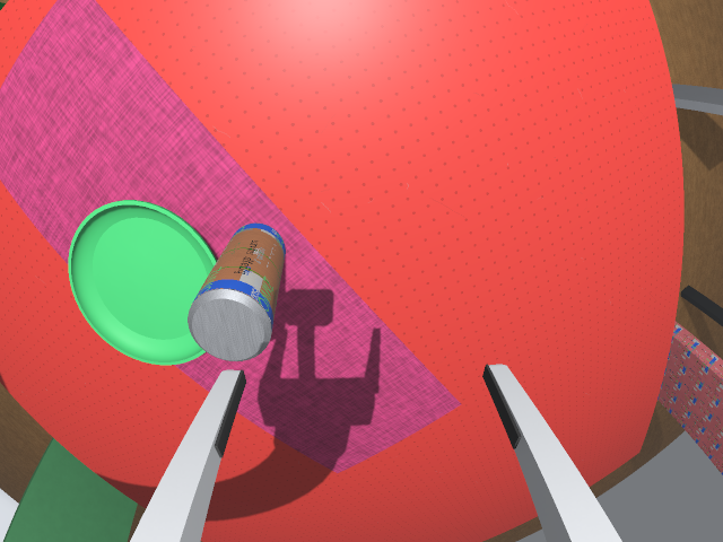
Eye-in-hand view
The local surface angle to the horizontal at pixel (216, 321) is 0°.
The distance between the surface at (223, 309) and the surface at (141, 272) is 0.18 meters.
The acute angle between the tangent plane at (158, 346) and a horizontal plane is 31°.
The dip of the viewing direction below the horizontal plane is 64°.
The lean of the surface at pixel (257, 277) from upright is 0°.
